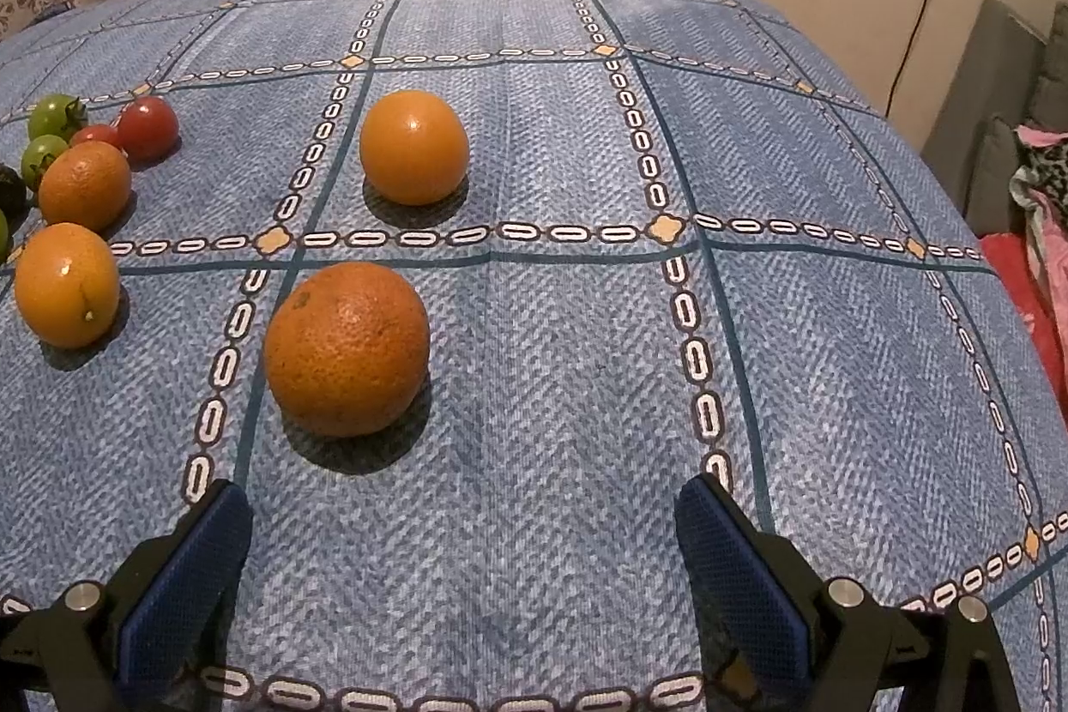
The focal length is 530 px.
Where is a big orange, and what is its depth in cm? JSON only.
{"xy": [64, 272], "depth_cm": 12.1}
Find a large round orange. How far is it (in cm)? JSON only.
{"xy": [346, 349], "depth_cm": 10.1}
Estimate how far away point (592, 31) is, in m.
0.253
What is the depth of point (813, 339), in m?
0.131
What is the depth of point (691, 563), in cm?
9.8
